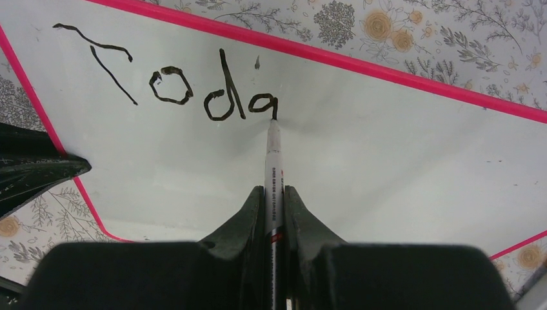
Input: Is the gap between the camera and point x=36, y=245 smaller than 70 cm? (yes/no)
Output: Yes
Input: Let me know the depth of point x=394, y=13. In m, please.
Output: 0.380 m
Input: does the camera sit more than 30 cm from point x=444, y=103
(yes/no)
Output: No
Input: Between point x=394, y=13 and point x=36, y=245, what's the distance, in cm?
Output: 56.1 cm
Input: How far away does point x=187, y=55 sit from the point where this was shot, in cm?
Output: 14.9 cm
